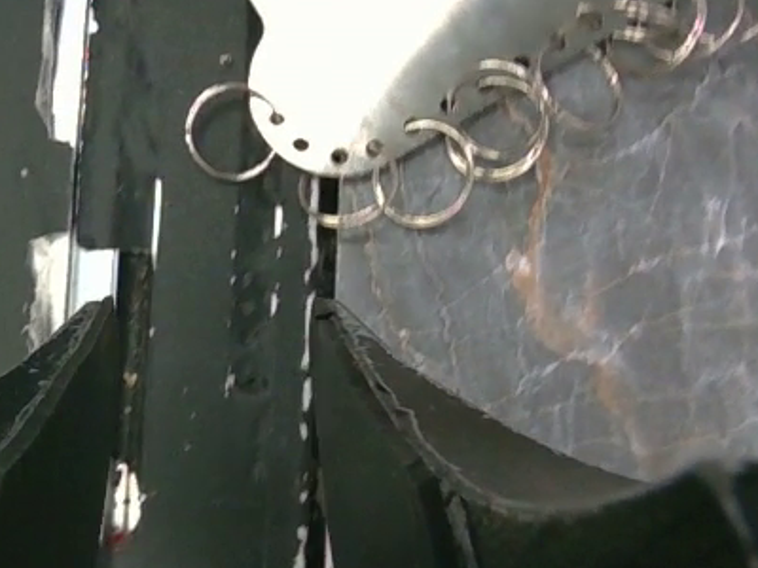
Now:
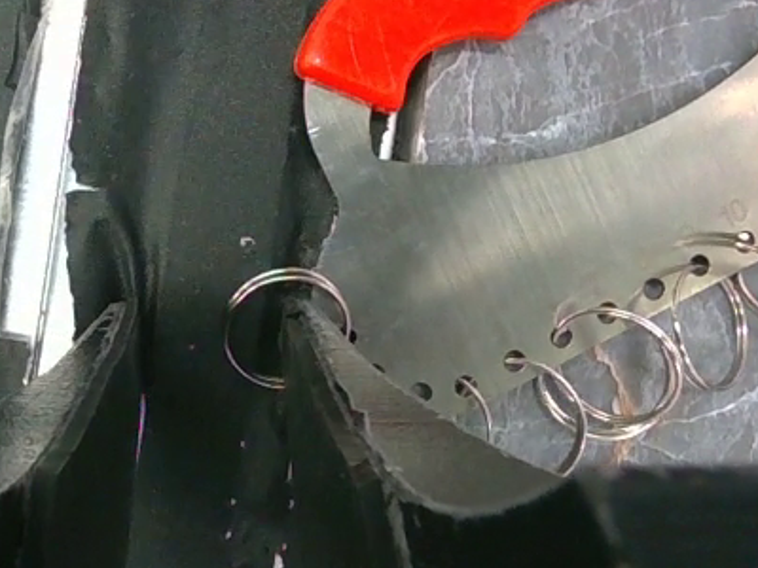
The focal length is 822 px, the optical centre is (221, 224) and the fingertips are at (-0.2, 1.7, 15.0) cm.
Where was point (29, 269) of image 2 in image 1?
[67, 87]
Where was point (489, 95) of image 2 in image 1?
out of view
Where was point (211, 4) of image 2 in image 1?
out of view
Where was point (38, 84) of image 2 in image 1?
out of view
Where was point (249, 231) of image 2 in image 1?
[225, 50]
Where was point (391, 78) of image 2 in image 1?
out of view
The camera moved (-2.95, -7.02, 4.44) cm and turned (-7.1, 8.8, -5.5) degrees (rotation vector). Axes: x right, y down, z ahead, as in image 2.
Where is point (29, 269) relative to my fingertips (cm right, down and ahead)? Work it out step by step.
Same point in image 1: (67, 87)
Lens distortion: small
Corrected for the turn = (67, 87) rotated by (7.1, -8.8, 5.5) degrees = (-55, -50)
Disparity in y = -50 - 269 = -319 px
Pixels from centre = -50 - 224 = -274 px
Depth = (focal length · move down - pixels from centre · move ahead) / disparity = (822 · (-7.02) - (-274) · 4.44) / (-319) = (-5770.44 - (-1216.56)) / (-319) = -4553.88 / (-319) = 14.3 cm
Right of the camera = (x - centre x) · depth / focal length = (29 - 221) · 14.3 / 822 = -3.3 cm
Down from the camera = (y - centre y) · depth / focal length = (269 - 224) · 14.3 / 822 = 0.8 cm
Offset = (right, down, depth) - fingertips = (-3.3, 0.8, 14.3) - (-0.2, 1.7, 15.0) = (-3.1, -0.9, -0.7) cm
Is that point where the fingertips would close? maybe
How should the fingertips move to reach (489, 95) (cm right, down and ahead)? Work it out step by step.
Same point in image 1: out of view, so can't triangulate
Depth by eye ≈ 15.4 cm
Right of the camera = (x - centre x) · depth / focal length = (489 - 221) · 15.4 / 822 = 5.0 cm
Down from the camera = (y - centre y) · depth / focal length = (95 - 224) · 15.4 / 822 = -2.4 cm
Offset = (right, down, depth) - fingertips = (5.0, -2.4, 15.4) - (-0.2, 1.7, 15.0) = (5.2, -4.1, 0.4) cm
Is that point where the fingertips would close? no
